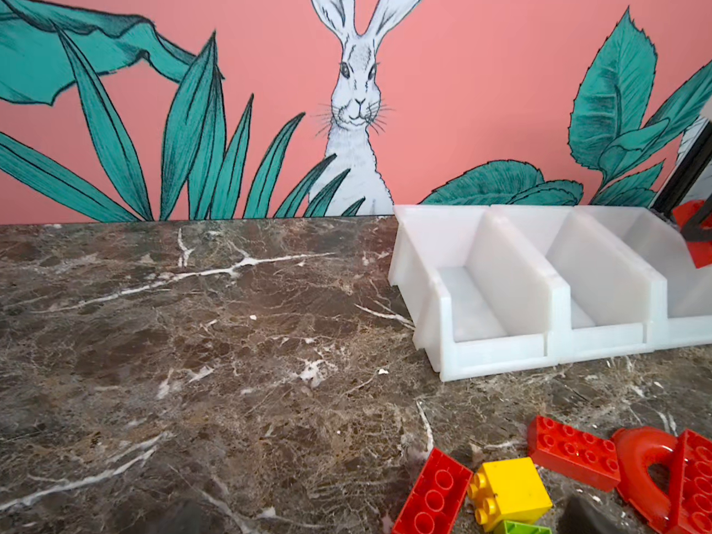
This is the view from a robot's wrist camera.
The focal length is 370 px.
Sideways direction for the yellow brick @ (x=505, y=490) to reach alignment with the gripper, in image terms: left.
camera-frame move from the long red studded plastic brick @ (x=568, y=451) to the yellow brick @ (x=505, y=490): 2.6 inches to the left, 0.3 inches down and 1.8 inches back
